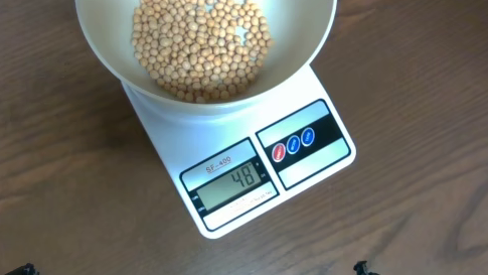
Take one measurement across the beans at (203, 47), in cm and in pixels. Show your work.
Physical span ≈ 10.9 cm
Endpoints: (133, 47), (269, 47)
Apparent span = 269 - 133 = 136 px
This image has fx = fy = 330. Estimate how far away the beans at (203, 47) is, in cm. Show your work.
Depth = focal length * physical span / apparent span = 330 * 10.9 / 136 = 26.4 cm
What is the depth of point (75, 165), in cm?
29.1
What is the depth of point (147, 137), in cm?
29.5
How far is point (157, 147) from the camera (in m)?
0.27
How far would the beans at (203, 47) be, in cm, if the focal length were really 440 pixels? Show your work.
Depth = focal length * physical span / apparent span = 440 * 10.9 / 136 = 35.3 cm
